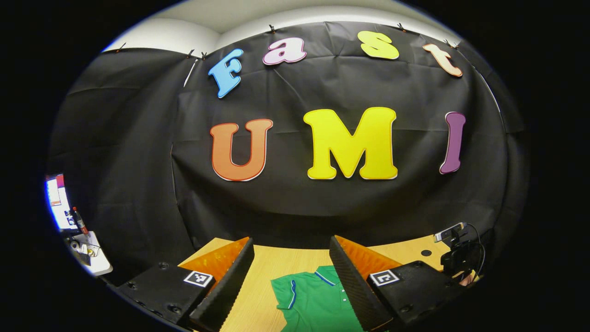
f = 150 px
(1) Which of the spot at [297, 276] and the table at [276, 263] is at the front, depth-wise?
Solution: The spot at [297, 276]
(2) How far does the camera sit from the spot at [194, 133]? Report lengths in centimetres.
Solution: About 57.9 cm
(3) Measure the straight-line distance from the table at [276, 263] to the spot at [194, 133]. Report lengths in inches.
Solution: About 28.7 in
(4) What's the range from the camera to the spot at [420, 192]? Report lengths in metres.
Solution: About 0.430 m
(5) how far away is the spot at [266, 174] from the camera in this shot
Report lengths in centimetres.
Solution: About 52.0 cm
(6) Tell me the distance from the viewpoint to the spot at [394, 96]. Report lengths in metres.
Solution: About 0.406 m
